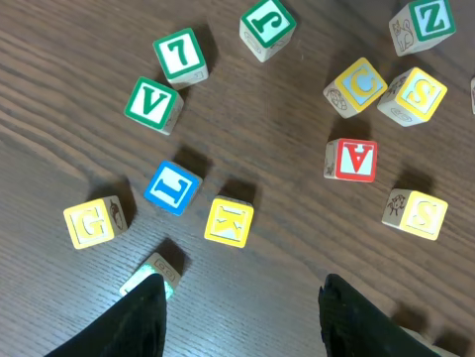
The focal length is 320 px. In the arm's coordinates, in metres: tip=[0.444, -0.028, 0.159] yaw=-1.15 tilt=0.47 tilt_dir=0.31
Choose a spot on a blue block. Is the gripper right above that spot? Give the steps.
Blue block: at (175, 183)
Spot straight below the gripper: (229, 227)
Offset right in the picture ≈ -0.038 m
Offset up in the picture ≈ 0.030 m
Picture right, in the arm's axes = (cos(yaw), sin(yaw)) = (cos(-1.15), sin(-1.15)) = (0.408, -0.913)
Picture up, in the arm's axes = (-sin(yaw), cos(yaw)) = (0.913, 0.408)
Move = offset right · picture right + offset up · picture up = -0.038 · (0.408, -0.913) + 0.030 · (0.913, 0.408) = (0.012, 0.047) m
Goal = tip + move = (0.444, -0.028) + (0.012, 0.047) = (0.456, 0.019) m
Distance to move = √(0.012² + 0.047²) = 0.049 m
Lined up (within 0.02 m)? 0.049 ≥ 0.02, so no
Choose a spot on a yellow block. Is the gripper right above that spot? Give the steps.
Yellow block: at (231, 216)
Spot straight below the gripper: (229, 227)
Offset right in the picture ≈ 0.001 m
Offset up in the picture ≈ 0.007 m
Picture right, in the arm's axes = (cos(yaw), sin(yaw)) = (cos(-1.15), sin(-1.15)) = (0.408, -0.913)
Picture up, in the arm's axes = (-sin(yaw), cos(yaw)) = (0.913, 0.408)
Move = offset right · picture right + offset up · picture up = 0.001 · (0.408, -0.913) + 0.007 · (0.913, 0.408) = (0.007, 0.002) m
Goal = tip + move = (0.444, -0.028) + (0.007, 0.002) = (0.451, -0.026) m
Distance to move = √(0.007² + 0.002²) = 0.007 m
Lined up (within 0.02 m)? 0.007 < 0.02, so yes
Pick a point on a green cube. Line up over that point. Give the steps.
Green cube: at (155, 102)
Spot straight below the gripper: (229, 227)
Offset right in the picture ≈ -0.052 m
Offset up in the picture ≈ 0.088 m
Picture right, in the arm's axes = (cos(yaw), sin(yaw)) = (cos(-1.15), sin(-1.15)) = (0.408, -0.913)
Picture up, in the arm's axes = (-sin(yaw), cos(yaw)) = (0.913, 0.408)
Move = offset right · picture right + offset up · picture up = -0.052 · (0.408, -0.913) + 0.088 · (0.913, 0.408) = (0.059, 0.083) m
Goal = tip + move = (0.444, -0.028) + (0.059, 0.083) = (0.503, 0.055) m
Distance to move = √(0.059² + 0.083²) = 0.102 m
Lined up before the move (within 0.02 m)? 0.102 ≥ 0.02, so no
